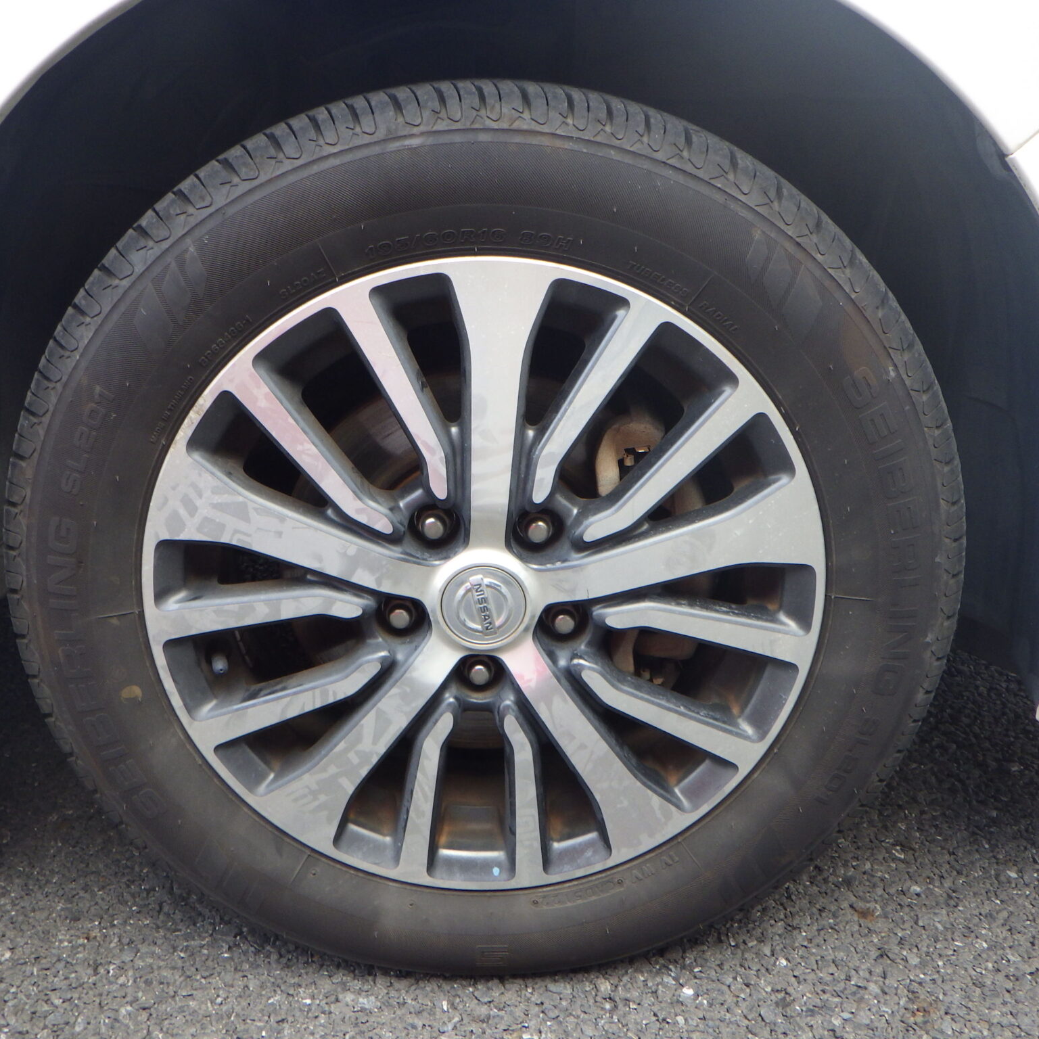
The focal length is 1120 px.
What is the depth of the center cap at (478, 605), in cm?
72.5
